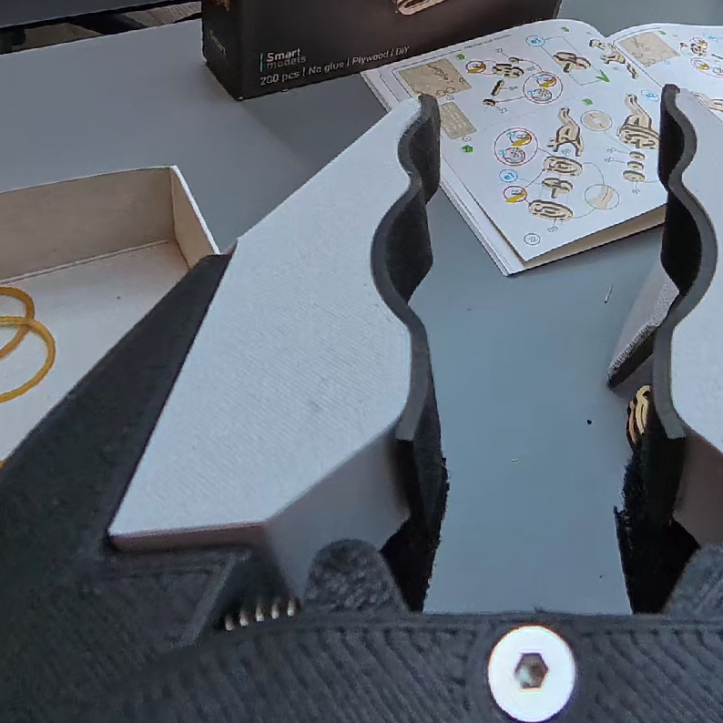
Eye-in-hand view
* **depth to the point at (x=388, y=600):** 2.6 inches
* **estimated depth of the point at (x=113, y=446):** 3.3 inches
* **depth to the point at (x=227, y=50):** 12.1 inches
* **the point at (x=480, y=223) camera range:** 11.2 inches
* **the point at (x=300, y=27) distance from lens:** 11.9 inches
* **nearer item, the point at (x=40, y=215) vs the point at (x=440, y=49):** The point at (x=40, y=215)
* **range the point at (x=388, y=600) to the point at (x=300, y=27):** 11.3 inches
